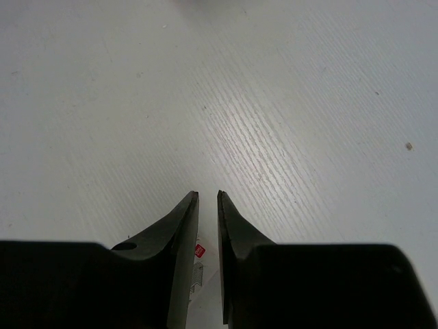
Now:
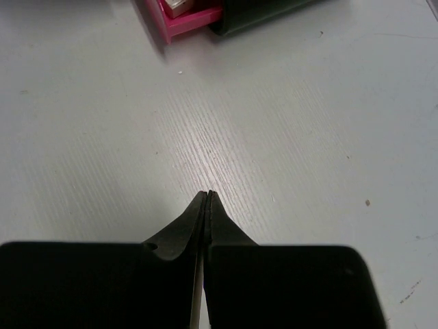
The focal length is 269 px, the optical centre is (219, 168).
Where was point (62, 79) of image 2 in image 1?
[47, 54]
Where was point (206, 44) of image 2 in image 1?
out of view
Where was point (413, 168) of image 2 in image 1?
out of view
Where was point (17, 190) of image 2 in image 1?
[17, 170]
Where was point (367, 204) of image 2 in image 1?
[409, 148]
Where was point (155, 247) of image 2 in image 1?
on the gripper
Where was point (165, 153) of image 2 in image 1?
[155, 116]
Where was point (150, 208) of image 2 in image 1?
[144, 175]
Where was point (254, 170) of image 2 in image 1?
[258, 122]
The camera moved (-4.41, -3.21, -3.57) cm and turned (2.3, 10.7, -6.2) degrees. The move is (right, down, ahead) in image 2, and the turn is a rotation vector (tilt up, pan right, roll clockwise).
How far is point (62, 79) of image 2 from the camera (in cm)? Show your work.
Same point in image 1: (47, 54)
Lens distortion: small
Without the rotation = (47, 54) rotated by (-2.3, -10.7, 6.2) degrees = (-14, 28)
Disparity in x = -14 - 62 = -76 px
Pixels from centre = -14 - 219 = -233 px
Depth = (focal length * move right - pixels from centre * move ahead) / disparity = (269 * (-4.41) - (-233) * (-3.57)) / (-76) = (-1186.29 - 831.81) / (-76) = -2018.1 / (-76) = 26.6 cm
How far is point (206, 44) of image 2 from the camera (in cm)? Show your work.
Same point in image 1: out of view, so can't triangulate
Estimated depth ~ 29.3 cm
